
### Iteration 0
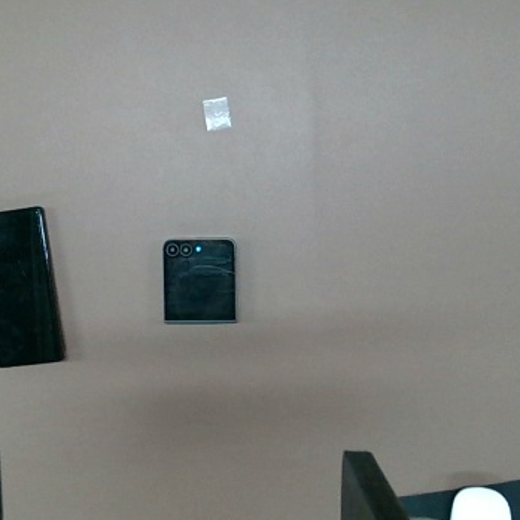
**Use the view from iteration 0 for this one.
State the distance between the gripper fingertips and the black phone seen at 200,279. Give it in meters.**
0.404 m


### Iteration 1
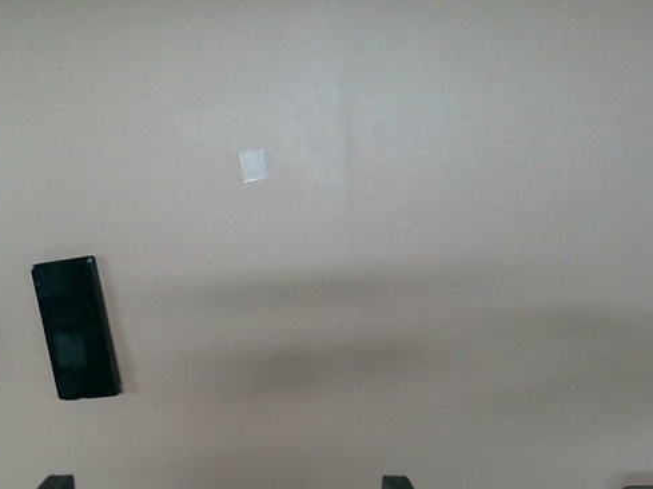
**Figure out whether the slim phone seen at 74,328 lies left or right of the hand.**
left


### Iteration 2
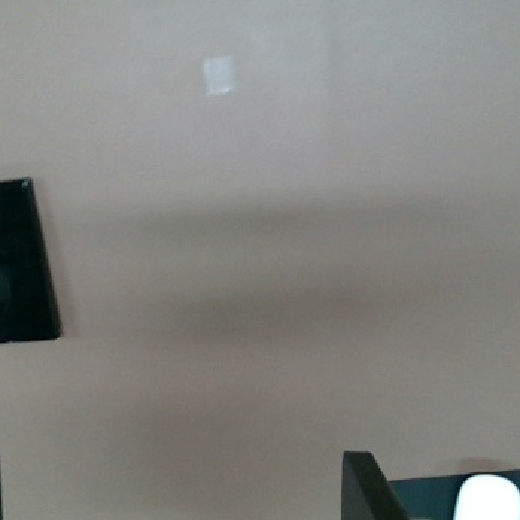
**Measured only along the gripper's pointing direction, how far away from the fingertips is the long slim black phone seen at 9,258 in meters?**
0.384 m

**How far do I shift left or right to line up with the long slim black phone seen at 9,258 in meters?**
0.178 m to the left

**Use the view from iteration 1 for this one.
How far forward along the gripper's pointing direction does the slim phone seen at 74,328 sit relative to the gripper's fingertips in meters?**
0.402 m

